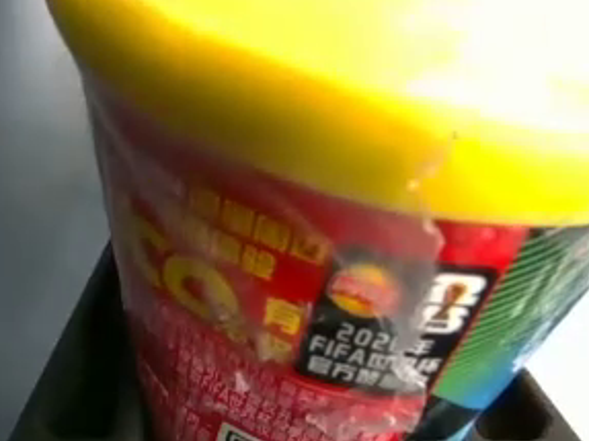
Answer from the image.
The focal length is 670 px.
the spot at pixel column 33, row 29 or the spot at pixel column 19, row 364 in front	The spot at pixel column 19, row 364.
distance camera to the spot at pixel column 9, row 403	237 millimetres.
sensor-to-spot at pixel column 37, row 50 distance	381 millimetres.
